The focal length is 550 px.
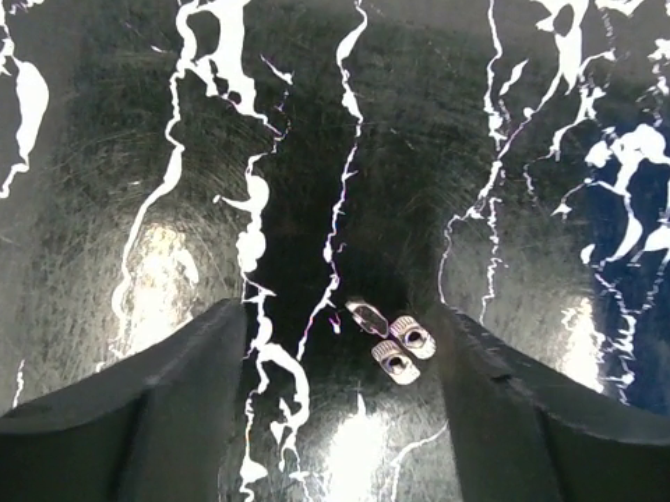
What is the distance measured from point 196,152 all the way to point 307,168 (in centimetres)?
3.3

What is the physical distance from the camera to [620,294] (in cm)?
16.8

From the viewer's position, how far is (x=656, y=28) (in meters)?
0.161

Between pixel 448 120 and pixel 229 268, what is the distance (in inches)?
3.10

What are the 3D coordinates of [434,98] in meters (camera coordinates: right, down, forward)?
(0.030, -0.045, 0.160)

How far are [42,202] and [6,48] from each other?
45 millimetres

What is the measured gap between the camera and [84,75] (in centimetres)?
15.6

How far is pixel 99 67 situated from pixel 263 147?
0.051m

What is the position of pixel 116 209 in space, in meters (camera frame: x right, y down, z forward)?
(-0.064, -0.012, 0.160)

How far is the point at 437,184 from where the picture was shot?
0.534ft

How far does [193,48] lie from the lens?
0.156 m

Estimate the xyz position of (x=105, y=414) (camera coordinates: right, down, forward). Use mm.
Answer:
(-30, 22, 72)

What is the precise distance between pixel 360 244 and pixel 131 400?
95mm

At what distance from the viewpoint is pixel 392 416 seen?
6.67 inches

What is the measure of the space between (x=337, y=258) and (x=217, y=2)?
8.2 cm

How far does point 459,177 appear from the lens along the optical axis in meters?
0.163

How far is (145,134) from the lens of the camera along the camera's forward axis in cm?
15.8

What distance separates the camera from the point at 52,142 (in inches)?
6.20
